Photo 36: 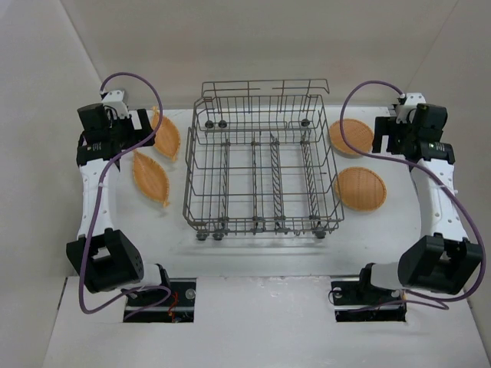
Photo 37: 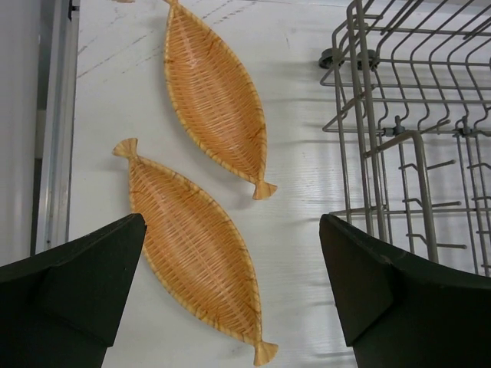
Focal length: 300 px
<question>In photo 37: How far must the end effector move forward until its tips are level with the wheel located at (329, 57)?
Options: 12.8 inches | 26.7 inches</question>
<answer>12.8 inches</answer>
